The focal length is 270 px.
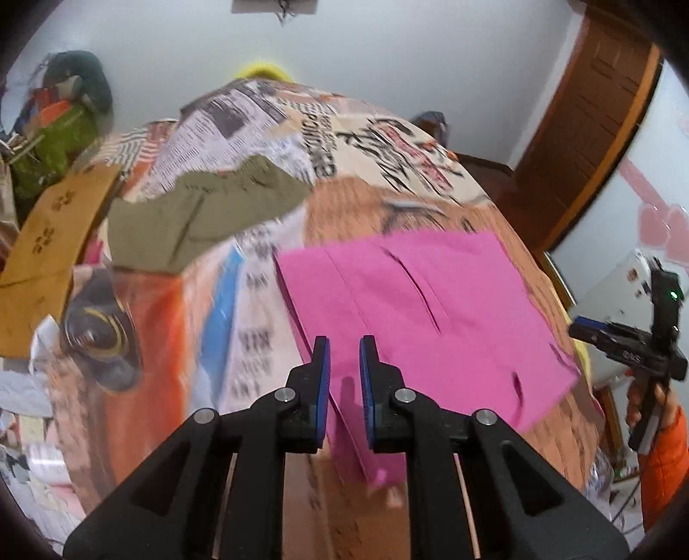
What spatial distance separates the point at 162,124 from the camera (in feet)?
1.98

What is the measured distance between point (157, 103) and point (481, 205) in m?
1.56

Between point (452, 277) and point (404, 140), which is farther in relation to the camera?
point (404, 140)

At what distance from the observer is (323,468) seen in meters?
0.13

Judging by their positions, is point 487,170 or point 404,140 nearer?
point 404,140

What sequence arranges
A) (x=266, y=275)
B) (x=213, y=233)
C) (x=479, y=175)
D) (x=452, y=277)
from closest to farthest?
(x=266, y=275)
(x=452, y=277)
(x=213, y=233)
(x=479, y=175)

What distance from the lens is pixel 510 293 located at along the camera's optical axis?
11.75 inches

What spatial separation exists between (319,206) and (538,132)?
2313mm

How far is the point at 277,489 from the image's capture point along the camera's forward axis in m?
0.05

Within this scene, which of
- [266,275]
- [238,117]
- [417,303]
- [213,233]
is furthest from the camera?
[238,117]

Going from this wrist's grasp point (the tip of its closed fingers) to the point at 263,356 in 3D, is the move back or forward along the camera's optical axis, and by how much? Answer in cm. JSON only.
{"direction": "forward", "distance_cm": 5.1}

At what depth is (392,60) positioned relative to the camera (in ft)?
3.60

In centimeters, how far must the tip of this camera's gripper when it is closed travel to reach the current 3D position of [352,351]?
3.7

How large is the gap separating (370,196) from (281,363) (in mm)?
247

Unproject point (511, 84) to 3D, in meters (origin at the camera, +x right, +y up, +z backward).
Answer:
(1.223, 1.420, -1.260)

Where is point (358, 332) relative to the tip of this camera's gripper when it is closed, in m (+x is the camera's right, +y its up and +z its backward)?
(0.009, -0.002, -0.045)

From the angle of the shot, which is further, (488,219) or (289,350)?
(488,219)

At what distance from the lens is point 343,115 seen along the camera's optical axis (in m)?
0.58

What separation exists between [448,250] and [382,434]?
0.27 meters

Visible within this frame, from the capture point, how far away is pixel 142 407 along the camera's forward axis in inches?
6.94

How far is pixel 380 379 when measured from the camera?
8.9 cm

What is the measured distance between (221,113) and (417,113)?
1400 mm

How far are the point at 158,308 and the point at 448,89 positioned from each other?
6.089ft

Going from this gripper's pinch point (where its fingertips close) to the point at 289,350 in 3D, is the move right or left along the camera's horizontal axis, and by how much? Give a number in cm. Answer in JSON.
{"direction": "left", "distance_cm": 4.1}

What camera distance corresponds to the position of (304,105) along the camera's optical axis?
55.2 cm

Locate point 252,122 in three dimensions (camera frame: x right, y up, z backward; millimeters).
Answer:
(-206, 341, -483)

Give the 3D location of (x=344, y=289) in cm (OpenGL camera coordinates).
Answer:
(-0.1, -0.9, -19.8)
